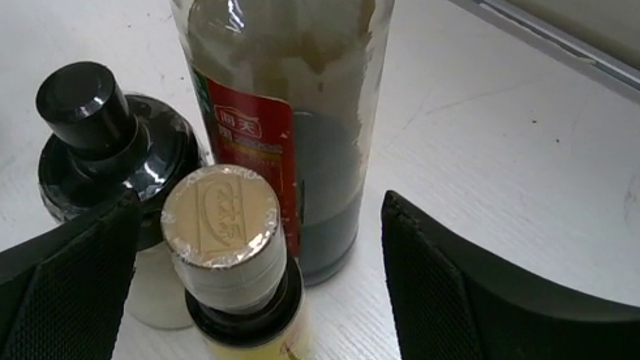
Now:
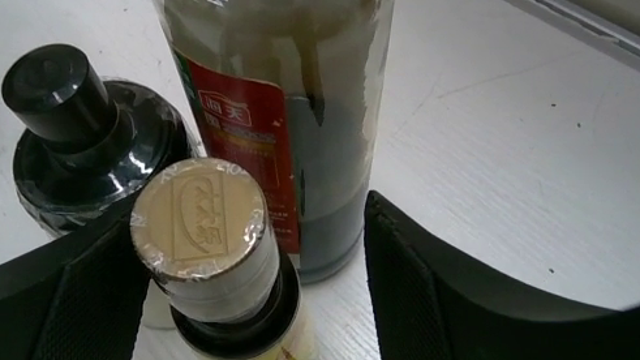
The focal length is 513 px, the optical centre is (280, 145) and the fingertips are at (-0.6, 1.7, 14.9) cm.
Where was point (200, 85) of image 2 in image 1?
[216, 100]
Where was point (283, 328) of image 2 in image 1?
[287, 320]
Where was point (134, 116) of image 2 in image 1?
[150, 128]
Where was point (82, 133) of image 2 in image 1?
[105, 142]
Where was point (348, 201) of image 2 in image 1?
[343, 209]
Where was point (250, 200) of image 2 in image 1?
[265, 201]
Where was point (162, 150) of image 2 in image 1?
[176, 159]
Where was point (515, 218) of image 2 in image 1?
[498, 227]
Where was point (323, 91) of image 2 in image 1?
[325, 109]
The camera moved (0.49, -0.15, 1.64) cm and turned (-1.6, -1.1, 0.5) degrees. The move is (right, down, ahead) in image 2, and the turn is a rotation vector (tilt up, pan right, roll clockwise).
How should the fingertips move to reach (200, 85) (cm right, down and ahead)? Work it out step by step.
Match in image 1: (216, 100)
Lens distortion: small
Corrected for the turn = (216, 100) rotated by (1.6, 1.1, -0.5) degrees = (225, 86)
Parallax in x = 225 - 200 = 25 px
Pixels from centre = 225 - 280 = -55 px
Depth = (focal length × move right - pixels from centre × move ahead) / parallax = (513 × 0.49 - (-55) × 1.64) / 25 = (251.37 - (-90.2)) / 25 = 341.57 / 25 = 13.7 cm
Right of the camera = (x - centre x) × depth / focal length = (200 - 280) × 13.7 / 513 = -2.1 cm
Down from the camera = (y - centre y) × depth / focal length = (85 - 145) × 13.7 / 513 = -1.6 cm
Offset = (right, down, depth) - fingertips = (-2.1, -1.6, 13.7) - (-0.6, 1.7, 14.9) = (-1.5, -3.3, -1.2) cm
Between the fingers? no
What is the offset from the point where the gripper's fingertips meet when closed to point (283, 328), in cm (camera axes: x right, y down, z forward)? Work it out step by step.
Match in image 1: (287, 320)
Lens distortion: small
Corrected for the turn = (287, 320) rotated by (1.6, 1.1, -0.5) degrees = (298, 304)
Parallax in y = 304 - 328 = -24 px
Pixels from centre = 304 - 145 = 159 px
Depth = (focal length × move down - pixels from centre × move ahead) / parallax = (513 × (-0.15) - 159 × 1.64) / (-24) = (-76.95 - 260.76) / (-24) = -337.71 / (-24) = 14.1 cm
Right of the camera = (x - centre x) × depth / focal length = (283 - 280) × 14.1 / 513 = 0.1 cm
Down from the camera = (y - centre y) × depth / focal length = (328 - 145) × 14.1 / 513 = 5.0 cm
Offset = (right, down, depth) - fingertips = (0.1, 5.0, 14.1) - (-0.6, 1.7, 14.9) = (0.7, 3.3, -0.8) cm
Between the fingers? maybe
